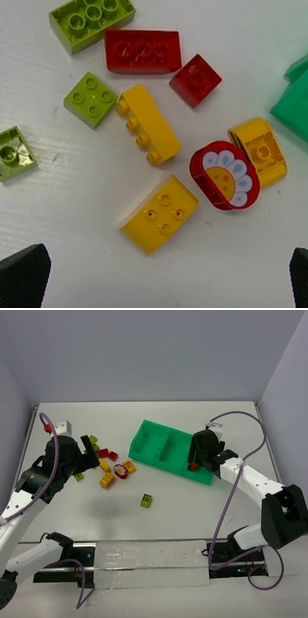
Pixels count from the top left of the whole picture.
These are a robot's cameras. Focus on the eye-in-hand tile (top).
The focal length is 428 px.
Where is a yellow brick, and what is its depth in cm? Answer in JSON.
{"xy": [159, 215], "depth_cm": 33.3}
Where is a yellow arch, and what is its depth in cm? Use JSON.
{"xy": [259, 149], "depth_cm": 38.6}
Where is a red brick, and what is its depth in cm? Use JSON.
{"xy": [144, 51], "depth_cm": 36.0}
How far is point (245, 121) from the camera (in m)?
0.40
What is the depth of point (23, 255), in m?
0.13
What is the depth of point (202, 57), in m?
0.39
